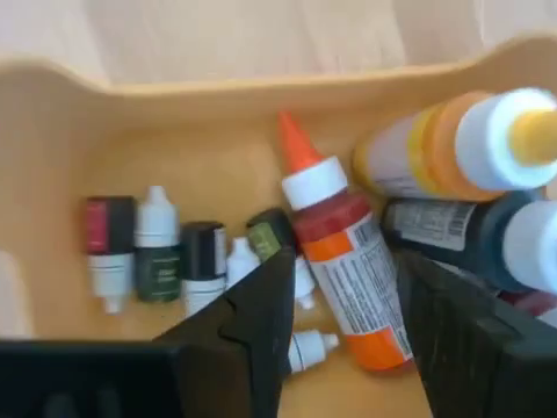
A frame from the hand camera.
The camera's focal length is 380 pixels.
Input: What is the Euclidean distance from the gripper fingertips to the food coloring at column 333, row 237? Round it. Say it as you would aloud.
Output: Four centimetres
